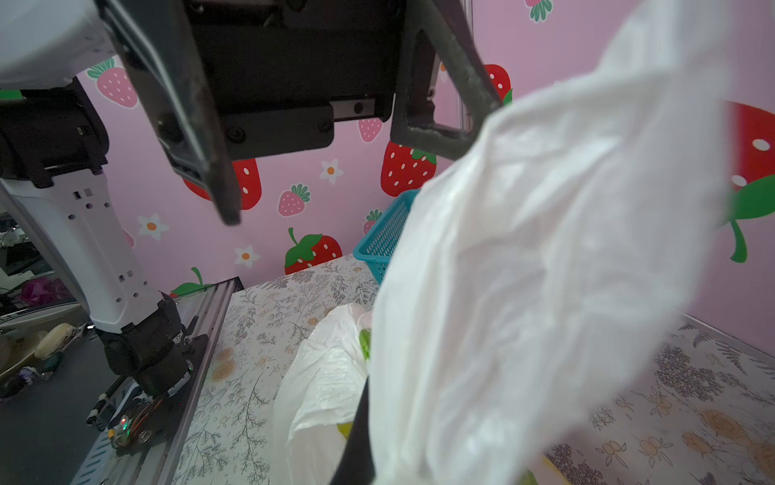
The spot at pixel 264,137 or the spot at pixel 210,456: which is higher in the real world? The spot at pixel 264,137
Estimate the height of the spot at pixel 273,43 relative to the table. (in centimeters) 36.6 centimetres
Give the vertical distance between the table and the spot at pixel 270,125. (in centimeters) 34.1 centimetres
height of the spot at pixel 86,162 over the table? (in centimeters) 34.2 centimetres
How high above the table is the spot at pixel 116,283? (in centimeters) 20.7 centimetres
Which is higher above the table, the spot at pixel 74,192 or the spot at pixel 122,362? The spot at pixel 74,192
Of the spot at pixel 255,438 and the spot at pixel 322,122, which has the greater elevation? The spot at pixel 322,122
